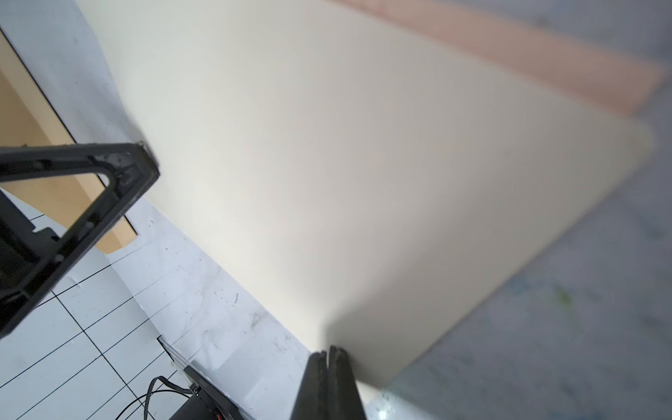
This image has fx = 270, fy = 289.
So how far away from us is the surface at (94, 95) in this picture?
13.7 cm

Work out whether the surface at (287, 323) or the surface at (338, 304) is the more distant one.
The surface at (287, 323)

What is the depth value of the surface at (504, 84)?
3.8 cm

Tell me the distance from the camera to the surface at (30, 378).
44.0 cm

